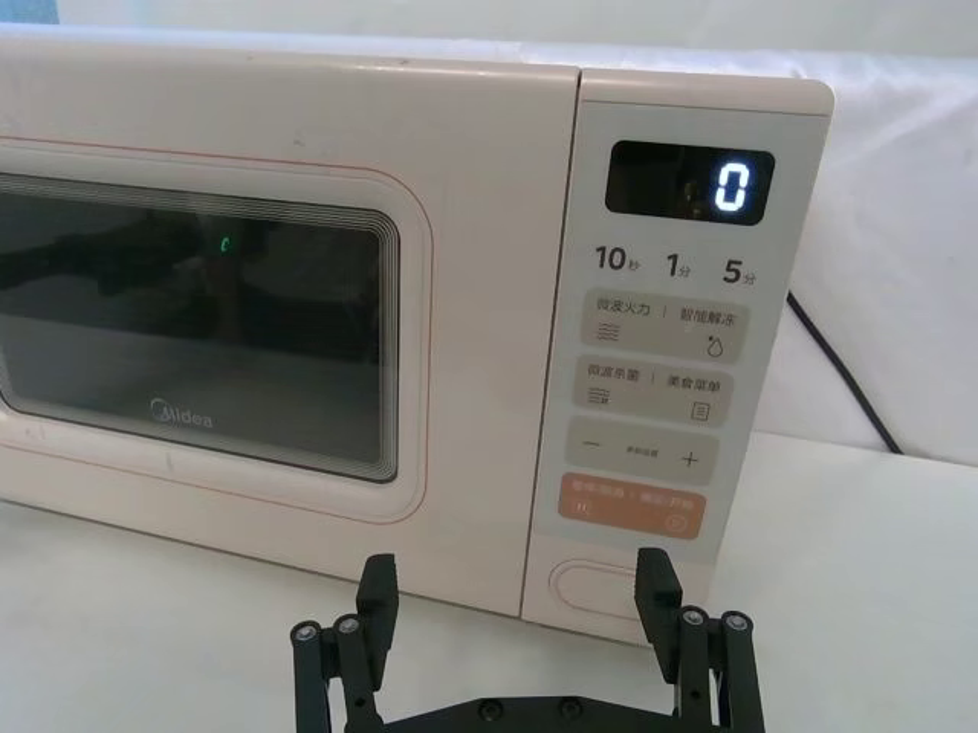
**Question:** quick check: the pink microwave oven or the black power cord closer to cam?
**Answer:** pink microwave oven

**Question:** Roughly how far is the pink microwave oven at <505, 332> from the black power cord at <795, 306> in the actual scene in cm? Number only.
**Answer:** 34.7

